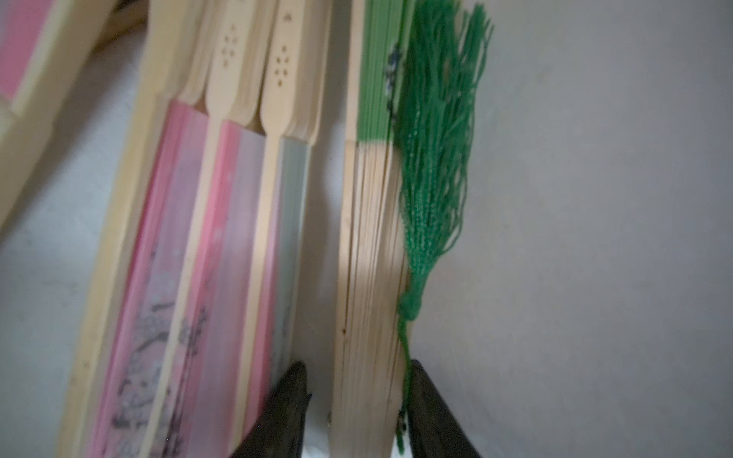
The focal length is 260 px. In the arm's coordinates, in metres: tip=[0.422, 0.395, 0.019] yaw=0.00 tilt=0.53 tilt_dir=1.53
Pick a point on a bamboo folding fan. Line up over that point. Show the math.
Bamboo folding fan: at (240, 174)
Where the gripper would land: (359, 375)
Error right in the image ~ -0.037 m
Error up in the image ~ 0.064 m
Image right, in the arm's axes = (cos(yaw), sin(yaw)) = (cos(0.00), sin(0.00)) = (1.000, 0.000)
Image up, in the arm's axes = (-sin(yaw), cos(yaw)) = (0.000, 1.000)
Move = error right * image right + error up * image up = -0.037 * (1.000, 0.000) + 0.064 * (0.000, 1.000) = (-0.037, 0.064) m
Target = tip + move = (0.422, 0.395) + (-0.037, 0.064) = (0.385, 0.459) m
Distance to move = sqrt((-0.037)**2 + 0.064**2) = 0.074 m
Lined up before the move (within 0.02 m)? 0.074 >= 0.02, so no
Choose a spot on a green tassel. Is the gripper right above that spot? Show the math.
Green tassel: at (446, 51)
Where the gripper would land: (359, 375)
Error right in the image ~ 0.025 m
Error up in the image ~ 0.100 m
Image right, in the arm's axes = (cos(yaw), sin(yaw)) = (cos(0.00), sin(0.00)) = (1.000, 0.000)
Image up, in the arm's axes = (-sin(yaw), cos(yaw)) = (0.000, 1.000)
Move = error right * image right + error up * image up = 0.025 * (1.000, 0.000) + 0.100 * (0.000, 1.000) = (0.025, 0.100) m
Target = tip + move = (0.422, 0.395) + (0.025, 0.100) = (0.447, 0.495) m
Distance to move = sqrt(0.025**2 + 0.100**2) = 0.103 m
Lined up (within 0.02 m)? 0.103 >= 0.02, so no
